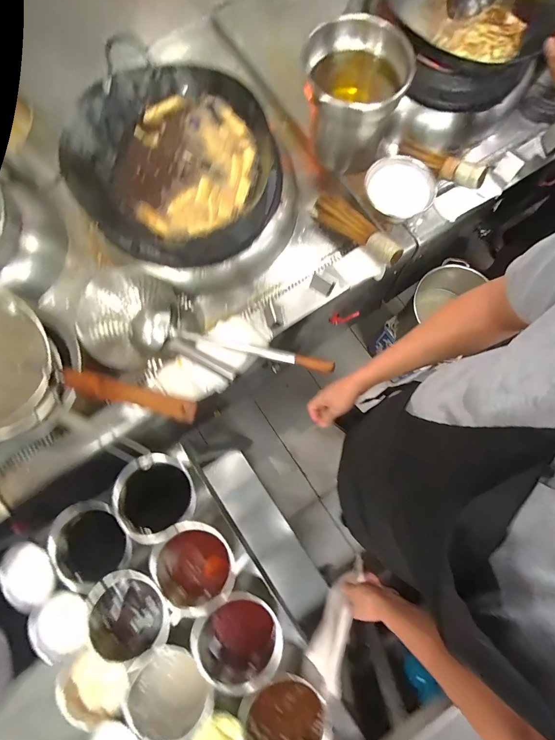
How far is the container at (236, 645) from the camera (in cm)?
61.7
